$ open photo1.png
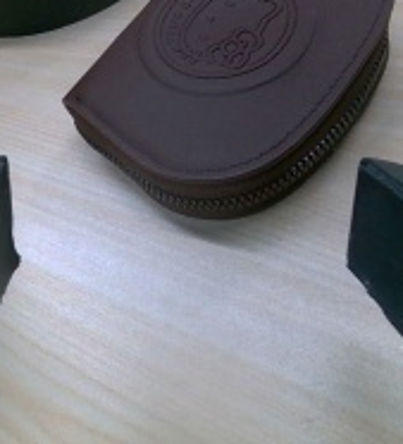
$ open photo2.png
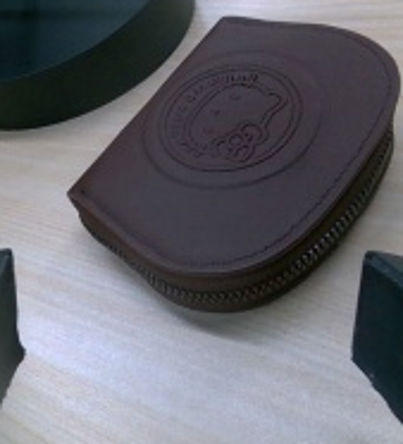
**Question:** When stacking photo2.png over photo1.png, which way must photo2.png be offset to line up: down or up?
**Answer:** up

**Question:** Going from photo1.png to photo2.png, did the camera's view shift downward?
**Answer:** no

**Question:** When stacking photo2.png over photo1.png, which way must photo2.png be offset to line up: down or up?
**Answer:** up

